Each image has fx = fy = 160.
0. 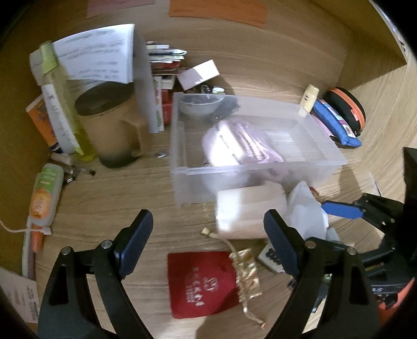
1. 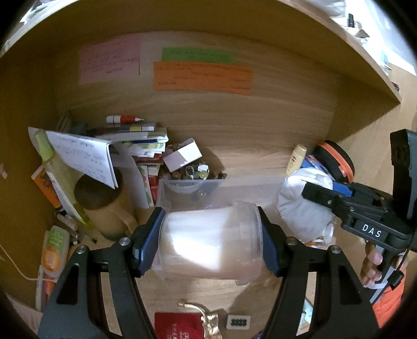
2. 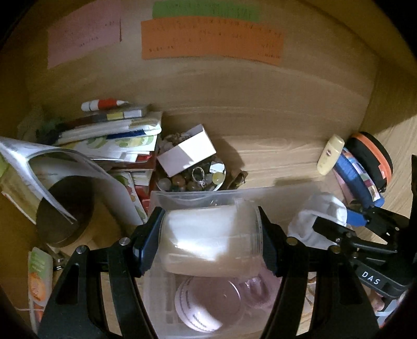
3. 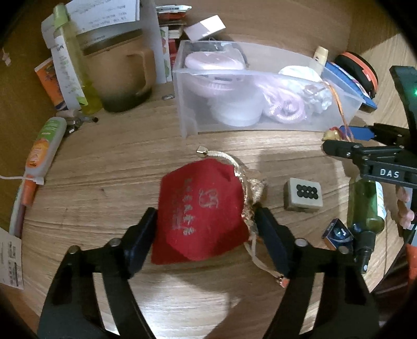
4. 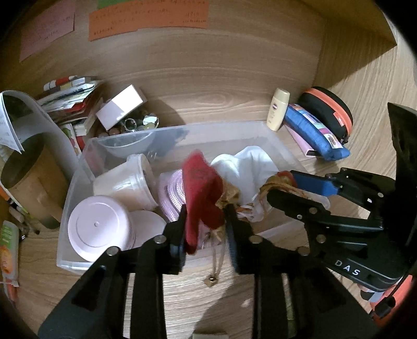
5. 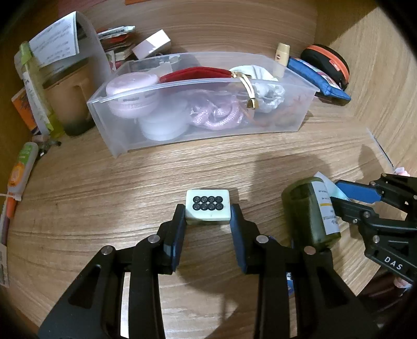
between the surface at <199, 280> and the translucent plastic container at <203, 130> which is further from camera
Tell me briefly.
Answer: The translucent plastic container at <203, 130> lies farther out.
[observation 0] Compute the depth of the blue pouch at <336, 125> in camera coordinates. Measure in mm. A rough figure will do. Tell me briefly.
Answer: Depth: 298mm.
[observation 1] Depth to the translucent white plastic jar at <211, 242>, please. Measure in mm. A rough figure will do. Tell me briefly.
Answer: 87mm from the camera.
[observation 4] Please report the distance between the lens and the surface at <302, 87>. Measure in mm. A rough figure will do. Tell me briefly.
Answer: Somewhere near 336mm.
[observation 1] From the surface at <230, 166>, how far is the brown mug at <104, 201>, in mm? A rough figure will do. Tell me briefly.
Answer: Around 322mm, point to point.
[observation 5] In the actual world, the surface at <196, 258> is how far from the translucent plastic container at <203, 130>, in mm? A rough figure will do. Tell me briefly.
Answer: Estimated: 128mm.
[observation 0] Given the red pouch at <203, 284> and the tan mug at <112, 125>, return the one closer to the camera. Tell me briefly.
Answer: It's the red pouch.
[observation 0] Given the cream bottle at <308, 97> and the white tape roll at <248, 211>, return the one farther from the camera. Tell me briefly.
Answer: The more distant is the cream bottle.
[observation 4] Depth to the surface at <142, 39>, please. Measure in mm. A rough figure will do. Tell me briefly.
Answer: Close to 181mm.
